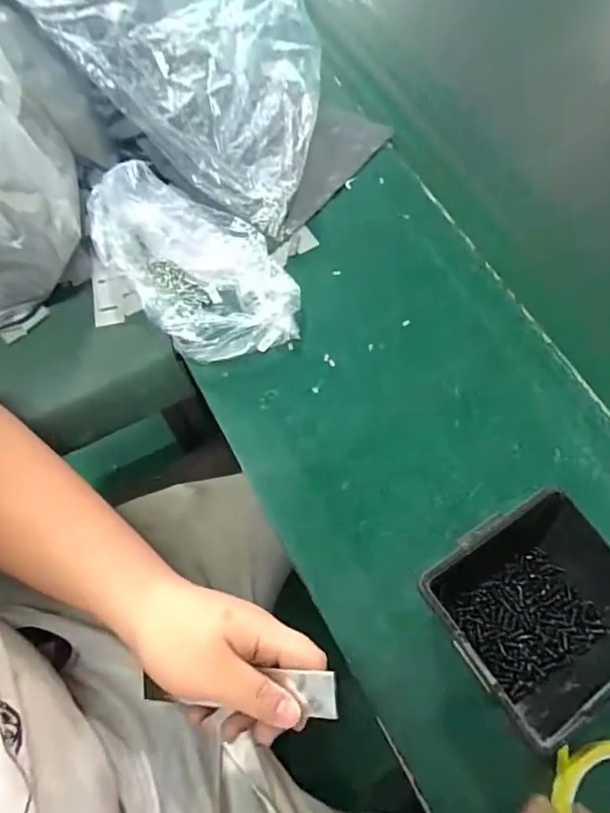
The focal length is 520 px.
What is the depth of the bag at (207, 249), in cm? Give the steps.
Opposite edges: (114, 166), (269, 349)
Physical span: about 20.1 cm
Apparent span = sqrt((269 - 114)^2 + (349 - 166)^2) = 240 px
Depth = focal length * physical span / apparent span = 520 * 20.1 / 240 = 43.5 cm
